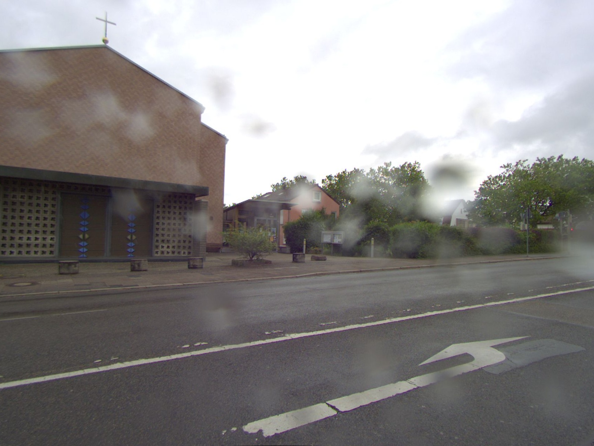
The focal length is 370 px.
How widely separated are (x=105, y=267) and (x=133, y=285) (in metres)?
4.57

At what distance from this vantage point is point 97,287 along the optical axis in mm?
9578

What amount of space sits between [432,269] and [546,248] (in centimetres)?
2202

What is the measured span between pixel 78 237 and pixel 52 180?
2812 millimetres

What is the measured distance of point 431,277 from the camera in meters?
11.7

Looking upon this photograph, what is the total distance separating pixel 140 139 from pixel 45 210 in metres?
7.67

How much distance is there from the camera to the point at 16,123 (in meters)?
18.7

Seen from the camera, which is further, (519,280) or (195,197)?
(195,197)

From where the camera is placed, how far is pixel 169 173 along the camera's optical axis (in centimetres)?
2346

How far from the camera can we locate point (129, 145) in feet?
72.3

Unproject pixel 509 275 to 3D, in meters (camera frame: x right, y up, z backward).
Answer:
(6.97, -1.65, -12.41)

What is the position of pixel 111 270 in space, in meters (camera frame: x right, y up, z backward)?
(-6.45, -1.59, -12.38)

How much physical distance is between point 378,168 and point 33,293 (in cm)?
6341

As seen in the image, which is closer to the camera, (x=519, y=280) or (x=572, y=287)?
(x=572, y=287)

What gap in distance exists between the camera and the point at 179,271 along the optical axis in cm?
1257

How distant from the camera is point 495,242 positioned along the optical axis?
2665 centimetres

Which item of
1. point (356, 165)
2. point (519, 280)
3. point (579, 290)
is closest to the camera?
point (579, 290)

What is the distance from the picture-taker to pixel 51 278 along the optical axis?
1046cm

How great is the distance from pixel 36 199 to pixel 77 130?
581 centimetres

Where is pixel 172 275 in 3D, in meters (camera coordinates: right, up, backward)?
(-4.14, -1.65, -11.86)

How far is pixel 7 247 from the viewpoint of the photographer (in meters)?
15.6

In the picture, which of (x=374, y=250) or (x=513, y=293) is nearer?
(x=513, y=293)

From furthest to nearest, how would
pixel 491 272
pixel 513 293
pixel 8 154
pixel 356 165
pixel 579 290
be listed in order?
pixel 356 165, pixel 8 154, pixel 491 272, pixel 579 290, pixel 513 293
